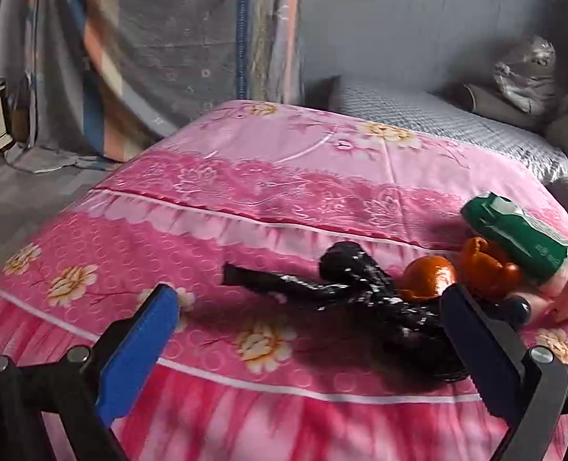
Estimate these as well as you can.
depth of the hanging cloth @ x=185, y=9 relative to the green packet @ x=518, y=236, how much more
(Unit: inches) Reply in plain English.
The camera's distance to the hanging cloth @ x=185, y=9 is greater than its distance to the green packet @ x=518, y=236 by 35.7 inches.
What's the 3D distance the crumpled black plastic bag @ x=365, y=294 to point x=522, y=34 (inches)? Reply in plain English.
The distance of the crumpled black plastic bag @ x=365, y=294 from point x=522, y=34 is about 90.4 inches.
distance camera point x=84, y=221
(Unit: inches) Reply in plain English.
The camera is separated from point x=84, y=221 by 11.8 inches.
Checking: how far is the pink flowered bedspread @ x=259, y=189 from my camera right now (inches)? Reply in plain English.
In this image, the depth of the pink flowered bedspread @ x=259, y=189 is roughly 15.4 inches.
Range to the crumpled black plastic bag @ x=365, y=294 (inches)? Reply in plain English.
From the lens, the crumpled black plastic bag @ x=365, y=294 is about 8.6 inches away.
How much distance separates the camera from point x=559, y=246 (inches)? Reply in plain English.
From the look of it, point x=559, y=246 is 9.1 inches from the camera.
